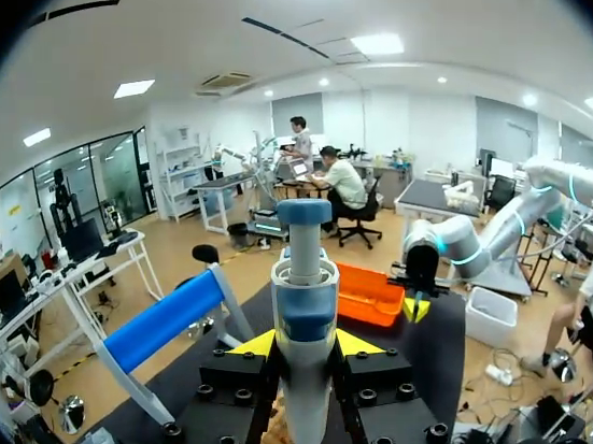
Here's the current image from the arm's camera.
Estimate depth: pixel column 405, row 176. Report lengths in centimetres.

383.5 cm

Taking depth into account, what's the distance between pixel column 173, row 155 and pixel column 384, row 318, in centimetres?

489.7 cm

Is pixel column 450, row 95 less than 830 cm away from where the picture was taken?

Yes

